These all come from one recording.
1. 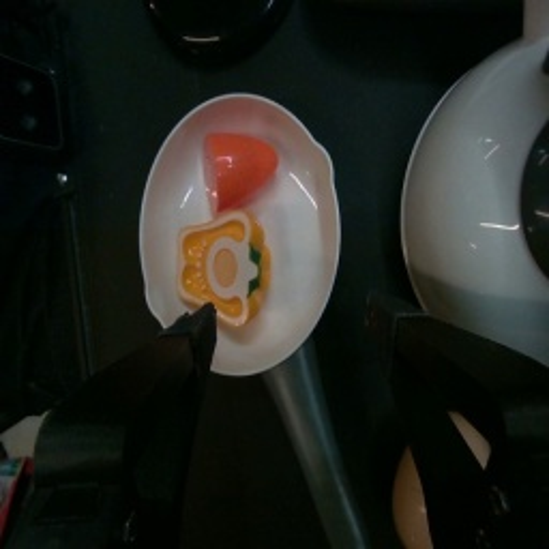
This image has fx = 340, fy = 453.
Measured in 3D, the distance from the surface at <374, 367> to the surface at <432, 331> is 9.3 centimetres.
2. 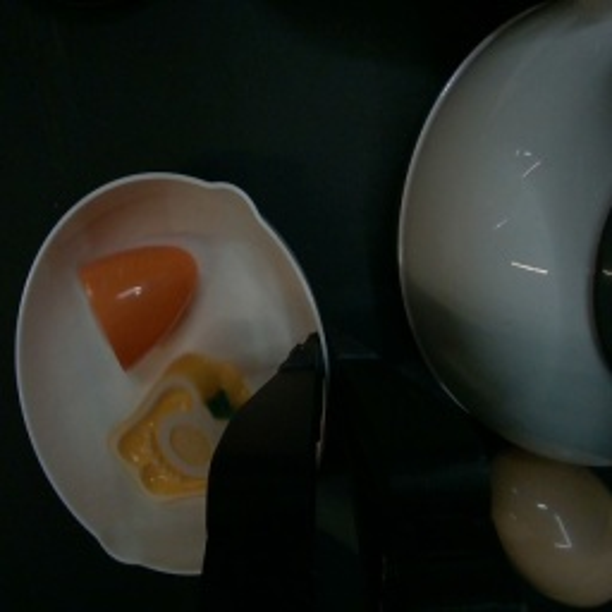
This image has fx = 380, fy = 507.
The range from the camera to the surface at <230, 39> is 14.2 centimetres.
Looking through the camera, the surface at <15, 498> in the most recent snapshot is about 16.3 centimetres away.
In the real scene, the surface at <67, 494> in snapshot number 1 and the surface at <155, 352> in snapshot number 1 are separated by 3.6 centimetres, point to point.
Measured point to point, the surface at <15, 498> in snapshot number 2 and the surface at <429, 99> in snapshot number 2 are 21.4 centimetres apart.
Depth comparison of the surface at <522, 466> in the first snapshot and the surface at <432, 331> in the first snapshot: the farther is the surface at <432, 331> in the first snapshot.
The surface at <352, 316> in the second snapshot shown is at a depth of 15.3 centimetres.
